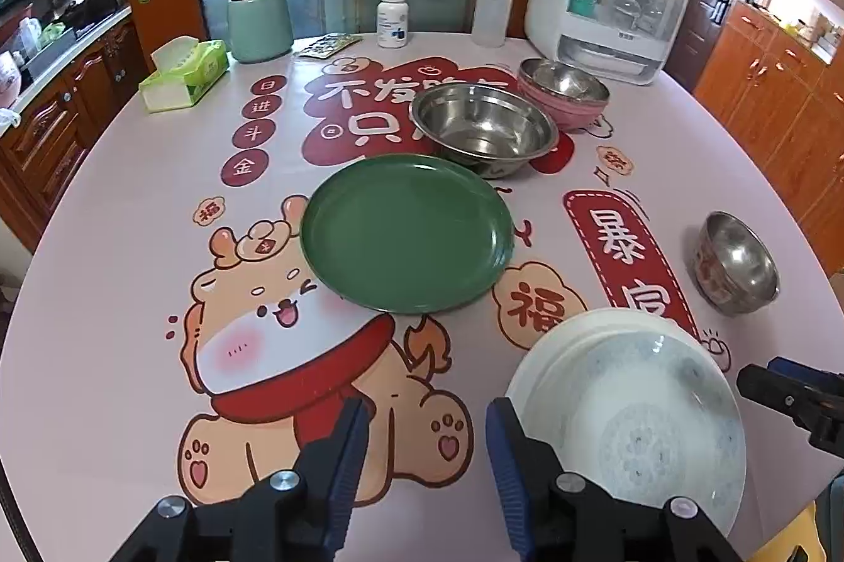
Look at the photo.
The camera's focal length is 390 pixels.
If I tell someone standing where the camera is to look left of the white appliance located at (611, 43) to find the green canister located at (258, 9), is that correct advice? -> yes
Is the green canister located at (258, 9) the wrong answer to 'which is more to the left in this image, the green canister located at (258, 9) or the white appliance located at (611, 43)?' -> no
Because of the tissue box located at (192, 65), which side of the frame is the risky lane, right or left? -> left
